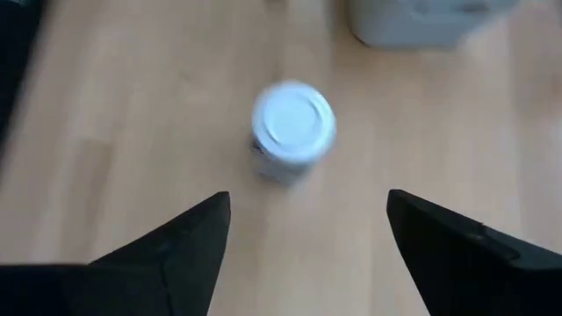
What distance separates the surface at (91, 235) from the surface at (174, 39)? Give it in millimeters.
194 millimeters
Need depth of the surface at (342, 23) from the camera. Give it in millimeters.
295 millimeters
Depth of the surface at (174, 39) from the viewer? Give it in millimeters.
279 millimeters
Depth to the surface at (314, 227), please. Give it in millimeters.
250 millimeters
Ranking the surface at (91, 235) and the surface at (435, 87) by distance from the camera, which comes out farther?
the surface at (435, 87)
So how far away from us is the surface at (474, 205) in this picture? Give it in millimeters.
263 millimeters
